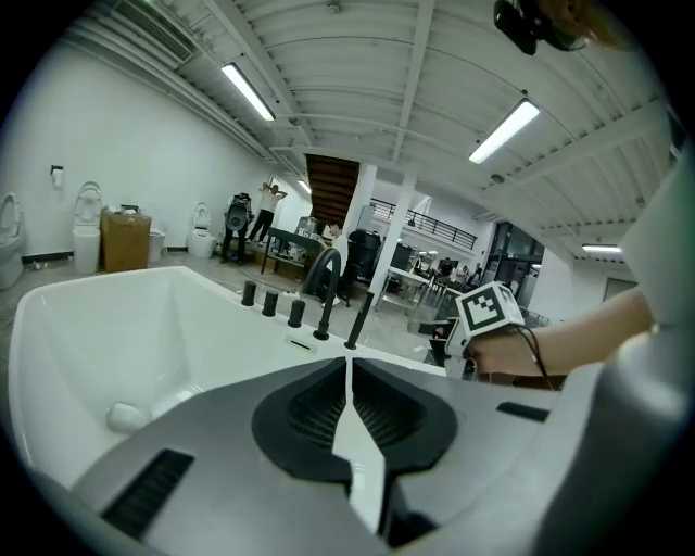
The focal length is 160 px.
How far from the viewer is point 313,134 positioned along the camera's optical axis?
104.25 inches

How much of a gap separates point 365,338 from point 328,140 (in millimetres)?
3733

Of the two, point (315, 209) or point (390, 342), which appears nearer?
point (390, 342)

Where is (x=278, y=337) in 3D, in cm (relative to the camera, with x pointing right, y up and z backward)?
(-23.1, -20.0, -50.9)

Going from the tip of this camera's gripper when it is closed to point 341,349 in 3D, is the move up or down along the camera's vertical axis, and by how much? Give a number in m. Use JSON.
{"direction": "down", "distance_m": 0.178}

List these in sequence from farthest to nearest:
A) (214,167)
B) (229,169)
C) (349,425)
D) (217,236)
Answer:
(217,236)
(229,169)
(214,167)
(349,425)

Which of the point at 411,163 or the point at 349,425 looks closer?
the point at 349,425

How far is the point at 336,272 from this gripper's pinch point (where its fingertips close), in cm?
35.6

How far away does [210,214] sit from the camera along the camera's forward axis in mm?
2839

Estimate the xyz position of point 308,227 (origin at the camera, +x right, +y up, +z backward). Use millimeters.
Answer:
(-1014, 1326, -4144)

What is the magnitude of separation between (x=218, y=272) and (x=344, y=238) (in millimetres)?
2181

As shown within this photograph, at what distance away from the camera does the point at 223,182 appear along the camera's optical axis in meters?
2.820

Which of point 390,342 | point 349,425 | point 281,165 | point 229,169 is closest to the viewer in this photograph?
point 349,425

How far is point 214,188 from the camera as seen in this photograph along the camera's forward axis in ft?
8.767

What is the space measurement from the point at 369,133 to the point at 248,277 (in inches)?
129.17

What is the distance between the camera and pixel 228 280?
7.147 feet

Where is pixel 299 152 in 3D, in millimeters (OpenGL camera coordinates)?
(-1098, 2853, -3117)

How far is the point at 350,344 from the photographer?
1.698 ft

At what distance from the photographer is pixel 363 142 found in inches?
104.37

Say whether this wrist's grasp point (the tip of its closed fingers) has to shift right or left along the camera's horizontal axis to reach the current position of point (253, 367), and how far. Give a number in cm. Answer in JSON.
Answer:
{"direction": "left", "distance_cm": 36.2}

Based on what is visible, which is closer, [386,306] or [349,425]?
[349,425]

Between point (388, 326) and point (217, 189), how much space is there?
4366mm

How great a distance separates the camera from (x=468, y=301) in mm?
217

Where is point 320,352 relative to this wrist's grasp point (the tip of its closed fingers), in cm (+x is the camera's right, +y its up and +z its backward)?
(-9.4, -18.9, -39.2)

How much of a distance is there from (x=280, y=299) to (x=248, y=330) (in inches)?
65.89

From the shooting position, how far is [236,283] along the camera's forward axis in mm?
2168

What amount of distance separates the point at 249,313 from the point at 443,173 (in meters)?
3.816
